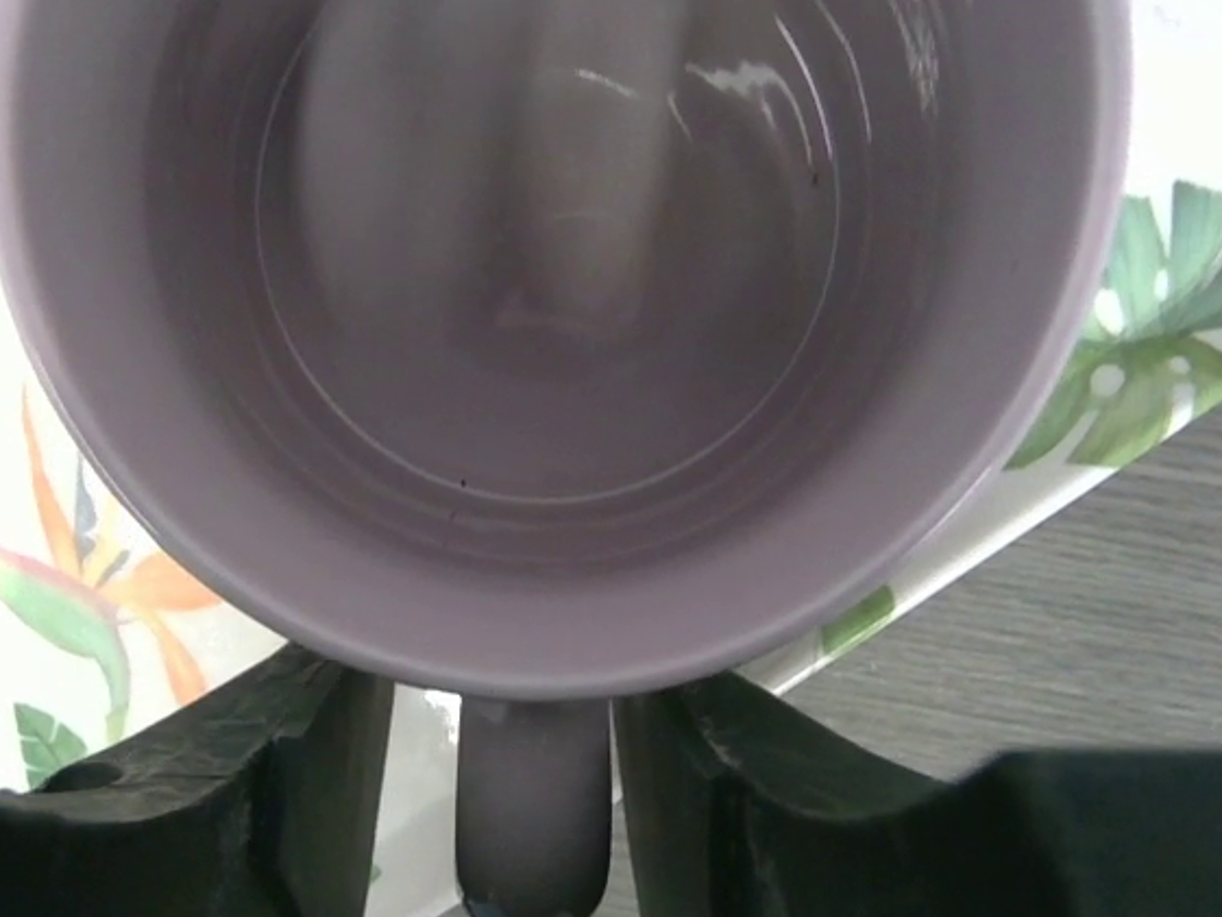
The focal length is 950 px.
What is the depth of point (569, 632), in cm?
8.7
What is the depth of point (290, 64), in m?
0.133
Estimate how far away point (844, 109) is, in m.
0.127
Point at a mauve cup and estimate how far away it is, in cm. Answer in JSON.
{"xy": [552, 273], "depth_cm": 14.9}
